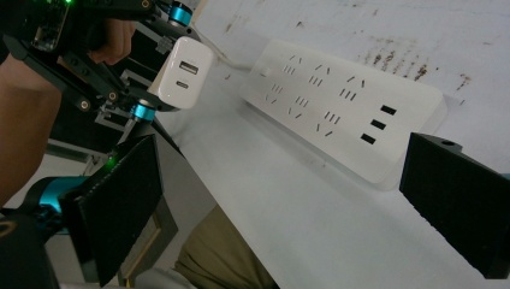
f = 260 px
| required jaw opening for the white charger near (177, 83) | 3 cm |
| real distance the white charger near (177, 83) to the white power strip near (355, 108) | 15 cm |
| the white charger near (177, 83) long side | 5 cm |
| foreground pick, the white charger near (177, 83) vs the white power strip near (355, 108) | the white charger |
